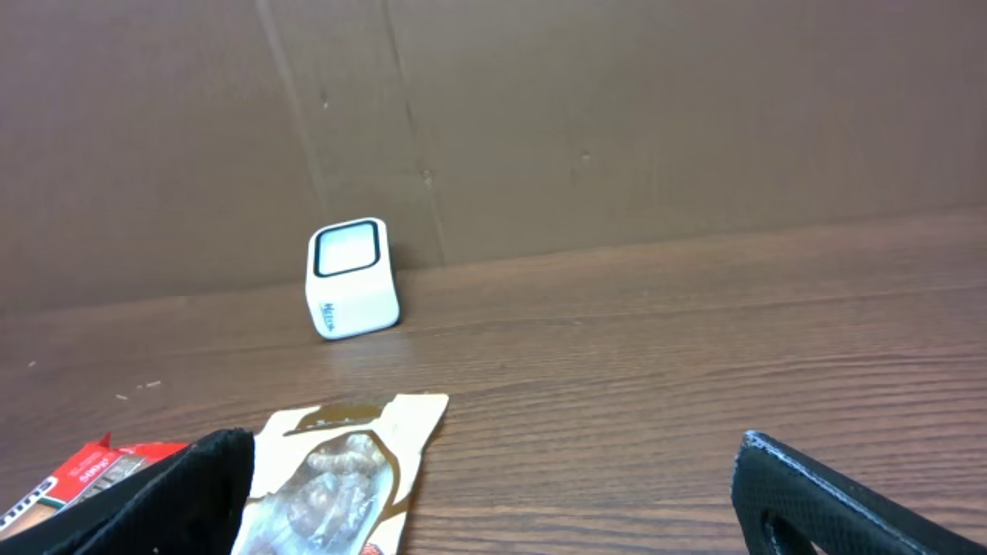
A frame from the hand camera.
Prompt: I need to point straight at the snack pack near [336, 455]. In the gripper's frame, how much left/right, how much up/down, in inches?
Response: Left by 4.1 in, down by 7.0 in

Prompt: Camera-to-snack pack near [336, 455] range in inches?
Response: Roughly 13.2 in

